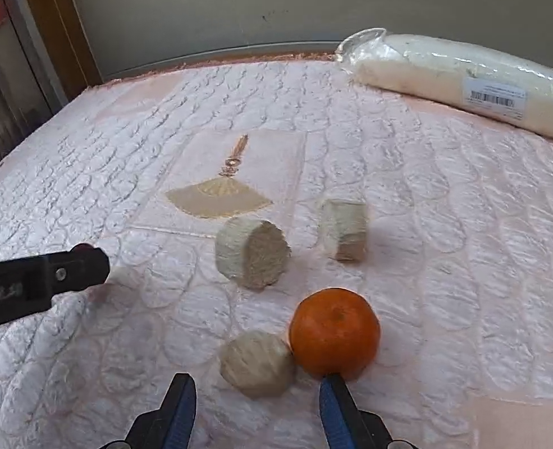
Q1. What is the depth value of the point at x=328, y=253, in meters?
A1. 0.170 m.

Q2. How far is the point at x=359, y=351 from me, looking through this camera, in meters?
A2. I'd say 0.112 m.

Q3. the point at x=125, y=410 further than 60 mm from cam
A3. Yep

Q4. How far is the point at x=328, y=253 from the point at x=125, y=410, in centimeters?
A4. 12.0 cm or so.

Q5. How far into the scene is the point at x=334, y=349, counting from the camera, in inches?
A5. Roughly 4.4 in.

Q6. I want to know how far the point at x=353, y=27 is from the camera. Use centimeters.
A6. Roughly 54.2 cm.

